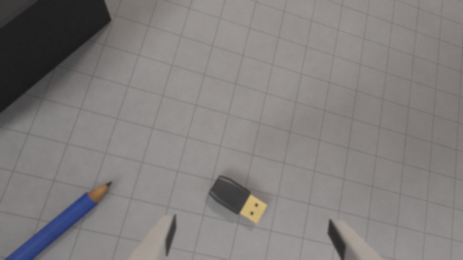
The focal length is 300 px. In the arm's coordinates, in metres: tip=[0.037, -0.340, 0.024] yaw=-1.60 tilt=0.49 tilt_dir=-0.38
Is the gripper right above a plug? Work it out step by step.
Plug: pixel (236, 198)
Going straight down, the gripper lands at: (228, 212)
Gap right in the picture ~ 0.003 m
Gap up in the picture ~ 0.008 m
Picture right, in the arm's axes = (cos(yaw), sin(yaw)) = (cos(-1.60), sin(-1.60)) = (-0.029, -1.000)
Picture up, in the arm's axes = (-sin(yaw), cos(yaw)) = (1.000, -0.029)
Move = gap right * picture right + gap up * picture up = 0.003 * (-0.029, -1.000) + 0.008 * (1.000, -0.029) = (0.008, -0.003) m
Target = tip + move = (0.037, -0.340) + (0.008, -0.003) = (0.045, -0.343) m
Length of the move = sqrt(0.008**2 + (-0.003)**2) = 0.009 m
Lined up (within 0.02 m)? 0.009 < 0.02, so yes
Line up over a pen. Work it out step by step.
Pen: pixel (58, 224)
Going straight down, the gripper lands at: (228, 212)
Gap right in the picture ~ -0.087 m
Gap up in the picture ~ -0.007 m
Picture right, in the arm's axes = (cos(yaw), sin(yaw)) = (cos(-1.60), sin(-1.60)) = (-0.029, -1.000)
Picture up, in the arm's axes = (-sin(yaw), cos(yaw)) = (1.000, -0.029)
Move = gap right * picture right + gap up * picture up = -0.087 * (-0.029, -1.000) + (-0.007) * (1.000, -0.029) = (-0.004, 0.087) m
Target = tip + move = (0.037, -0.340) + (-0.004, 0.087) = (0.033, -0.253) m
Length of the move = sqrt((-0.004)**2 + 0.087**2) = 0.087 m
Lined up before the move (within 0.02 m)? 0.087 >= 0.02, so no
